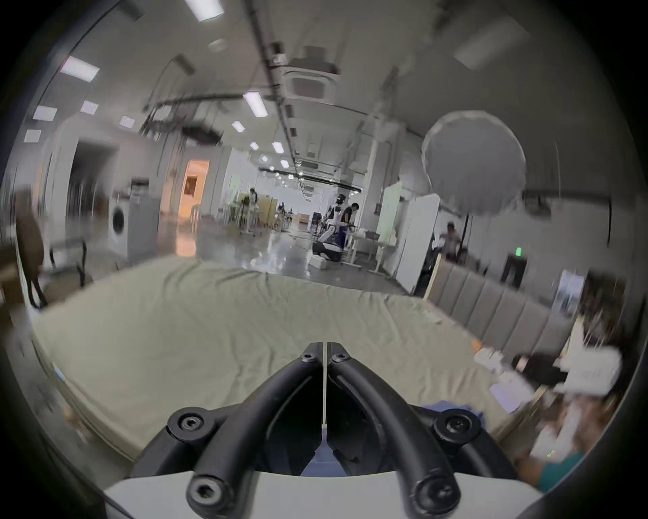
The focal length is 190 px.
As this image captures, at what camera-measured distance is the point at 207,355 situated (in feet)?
1.404

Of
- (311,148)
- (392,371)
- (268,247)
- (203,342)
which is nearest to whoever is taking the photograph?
(203,342)

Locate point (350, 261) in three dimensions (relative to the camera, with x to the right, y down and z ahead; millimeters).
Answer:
(632, 15, 4616)

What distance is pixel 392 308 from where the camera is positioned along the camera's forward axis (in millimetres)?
1120

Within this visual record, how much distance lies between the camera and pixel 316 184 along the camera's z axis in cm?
767.1

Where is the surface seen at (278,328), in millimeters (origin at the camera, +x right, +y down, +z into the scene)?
(-170, 251, 667)

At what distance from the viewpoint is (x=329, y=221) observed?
4519 millimetres

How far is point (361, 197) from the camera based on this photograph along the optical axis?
6.303m

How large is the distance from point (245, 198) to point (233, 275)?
5.708 meters

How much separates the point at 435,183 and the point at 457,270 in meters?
0.723

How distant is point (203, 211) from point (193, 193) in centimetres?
88.7

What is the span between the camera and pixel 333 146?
7537 millimetres

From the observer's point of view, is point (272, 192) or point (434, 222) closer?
point (434, 222)

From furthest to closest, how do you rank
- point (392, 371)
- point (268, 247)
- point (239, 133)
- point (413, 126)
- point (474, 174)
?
point (239, 133) > point (413, 126) > point (268, 247) > point (474, 174) > point (392, 371)

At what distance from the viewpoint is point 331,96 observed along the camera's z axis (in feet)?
8.934

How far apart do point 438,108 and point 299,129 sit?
5.703m

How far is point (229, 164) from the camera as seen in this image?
607.9 centimetres

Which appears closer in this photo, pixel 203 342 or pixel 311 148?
pixel 203 342

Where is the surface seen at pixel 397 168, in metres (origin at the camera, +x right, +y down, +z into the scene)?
(2.555, -3.220, 5.967)

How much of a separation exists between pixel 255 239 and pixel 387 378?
16.198ft

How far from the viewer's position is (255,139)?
658.6 cm

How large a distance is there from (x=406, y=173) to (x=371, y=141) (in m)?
1.880

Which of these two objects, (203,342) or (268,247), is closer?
(203,342)
